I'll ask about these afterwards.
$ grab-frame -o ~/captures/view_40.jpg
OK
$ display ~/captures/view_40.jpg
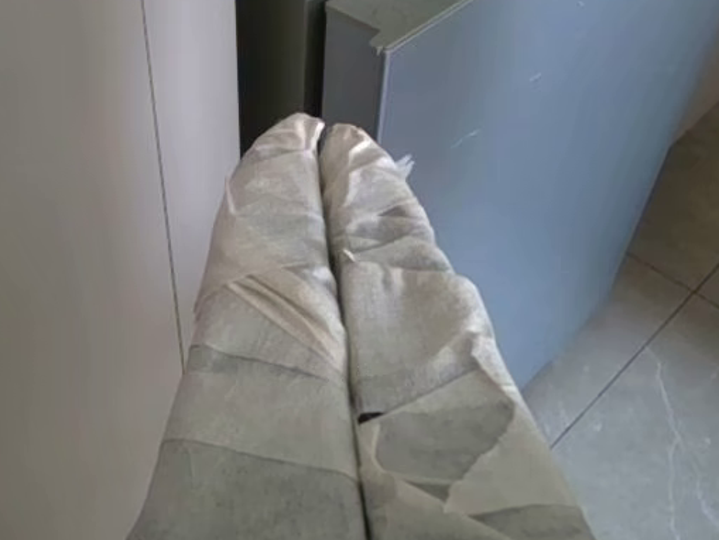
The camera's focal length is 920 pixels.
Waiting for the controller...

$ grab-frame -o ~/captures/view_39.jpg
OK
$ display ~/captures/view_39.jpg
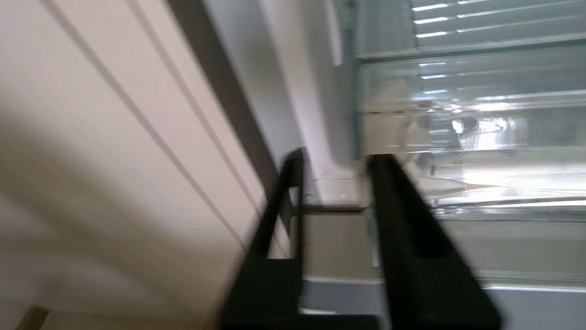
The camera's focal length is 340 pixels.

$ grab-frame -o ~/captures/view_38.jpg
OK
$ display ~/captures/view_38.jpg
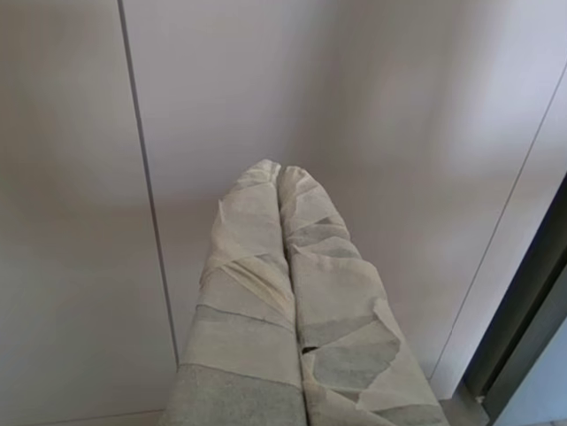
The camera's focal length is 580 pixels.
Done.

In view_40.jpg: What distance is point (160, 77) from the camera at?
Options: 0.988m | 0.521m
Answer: 0.521m
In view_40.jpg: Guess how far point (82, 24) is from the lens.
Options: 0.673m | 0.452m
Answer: 0.452m
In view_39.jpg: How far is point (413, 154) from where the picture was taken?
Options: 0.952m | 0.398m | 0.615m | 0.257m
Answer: 0.257m
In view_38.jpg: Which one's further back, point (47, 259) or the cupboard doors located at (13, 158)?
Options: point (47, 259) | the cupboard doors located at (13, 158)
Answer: point (47, 259)
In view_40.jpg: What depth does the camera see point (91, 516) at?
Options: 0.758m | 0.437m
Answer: 0.758m
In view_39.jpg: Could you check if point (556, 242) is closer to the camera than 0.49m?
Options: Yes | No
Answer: Yes
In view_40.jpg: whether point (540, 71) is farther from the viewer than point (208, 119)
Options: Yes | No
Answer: Yes
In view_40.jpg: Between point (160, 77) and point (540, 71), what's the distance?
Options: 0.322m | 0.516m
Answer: 0.322m
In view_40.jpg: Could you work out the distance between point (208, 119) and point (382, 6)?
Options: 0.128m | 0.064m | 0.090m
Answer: 0.128m
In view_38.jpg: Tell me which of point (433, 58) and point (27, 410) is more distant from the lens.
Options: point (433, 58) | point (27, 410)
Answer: point (27, 410)
